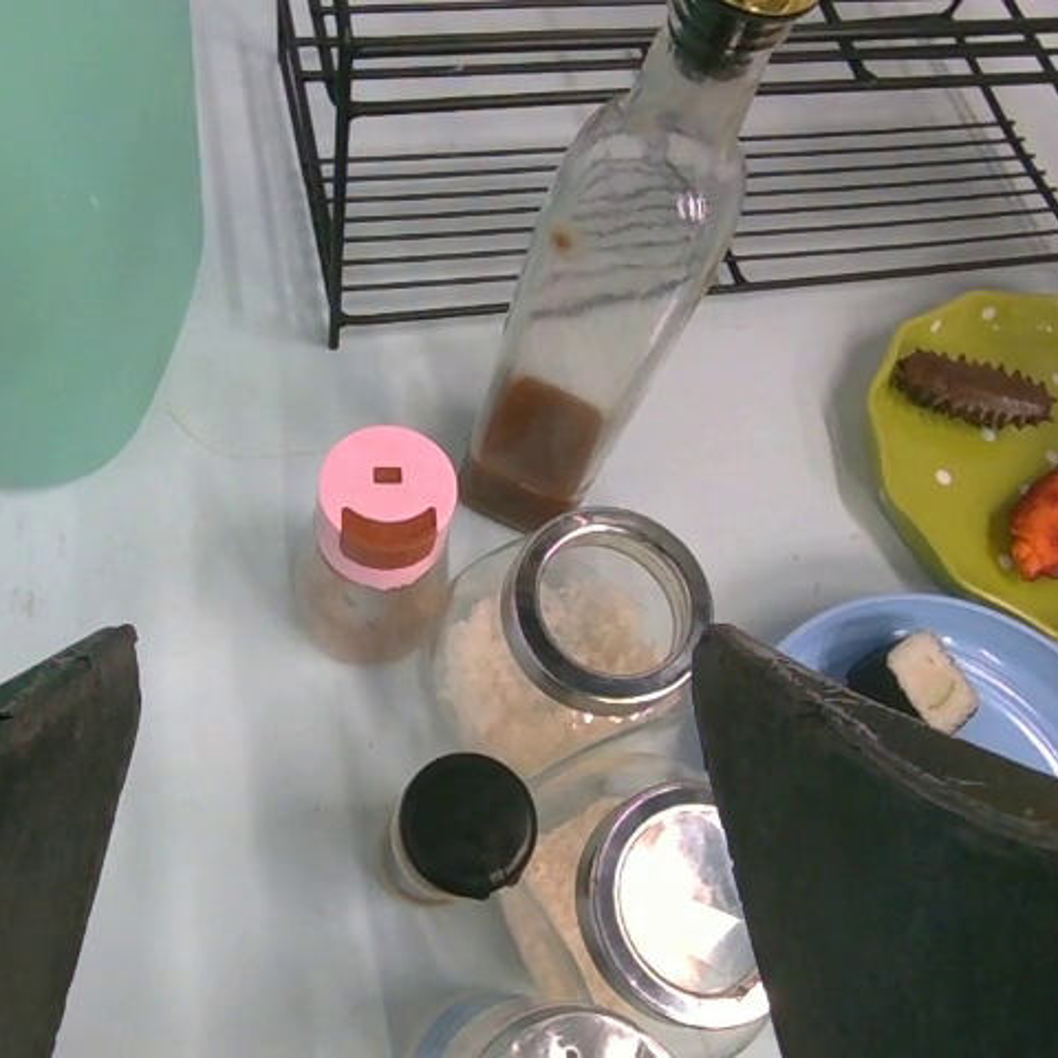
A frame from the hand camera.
Which side of the image centre is crowded by the pink-capped shaker, left or right?
A: right B: left
B
Would the pink-capped shaker have to move leftward in the picture to reach its centre?
A: yes B: no
B
